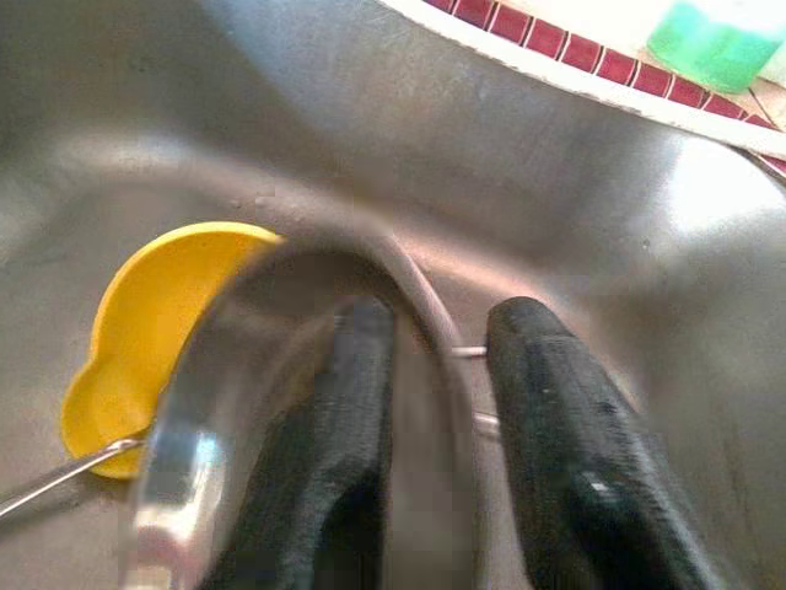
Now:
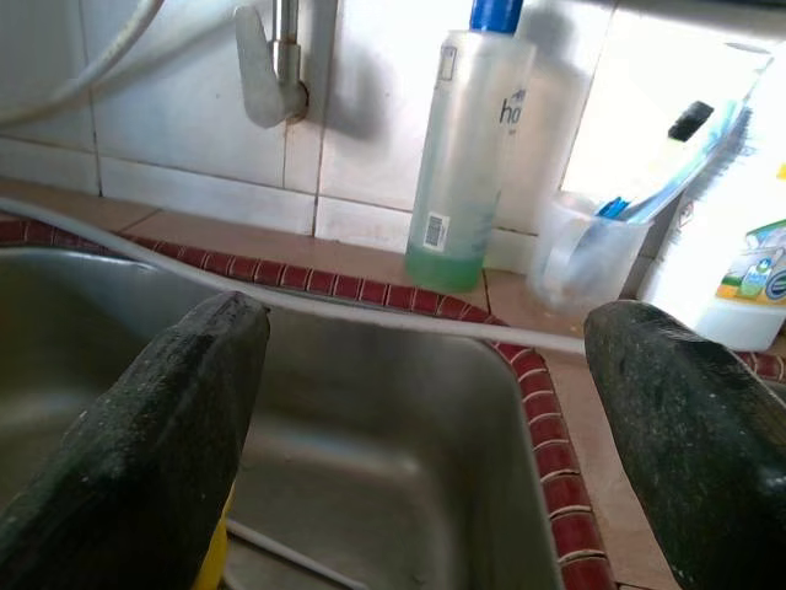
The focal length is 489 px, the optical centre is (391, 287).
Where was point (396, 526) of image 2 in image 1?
hidden
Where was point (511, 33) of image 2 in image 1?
out of view
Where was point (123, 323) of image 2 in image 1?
[218, 51]
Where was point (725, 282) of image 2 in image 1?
out of view
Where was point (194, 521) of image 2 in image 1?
on the gripper
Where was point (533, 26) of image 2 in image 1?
out of view
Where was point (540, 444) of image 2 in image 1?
out of view
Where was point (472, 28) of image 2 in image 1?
out of view
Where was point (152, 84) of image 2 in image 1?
out of view
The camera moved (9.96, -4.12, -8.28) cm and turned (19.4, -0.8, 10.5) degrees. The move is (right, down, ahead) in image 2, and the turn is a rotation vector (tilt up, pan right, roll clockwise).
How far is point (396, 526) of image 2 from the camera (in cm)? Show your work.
Match in image 1: hidden, so can't triangulate
Depth by eye ≈ 34.9 cm
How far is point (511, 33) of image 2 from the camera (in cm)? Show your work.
Match in image 1: out of view, so can't triangulate
Depth by eye ≈ 30.4 cm
